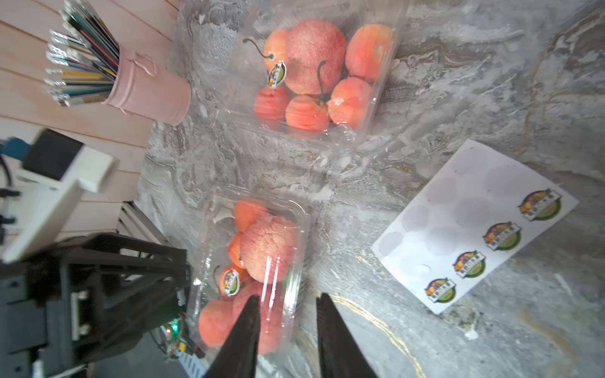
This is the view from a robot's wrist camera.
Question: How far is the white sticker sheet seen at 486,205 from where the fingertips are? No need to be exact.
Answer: About 0.17m.

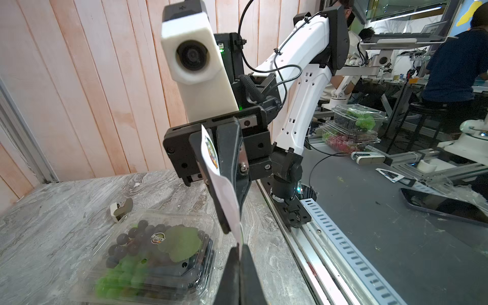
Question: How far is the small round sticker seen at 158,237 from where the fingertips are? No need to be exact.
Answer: About 0.27m.

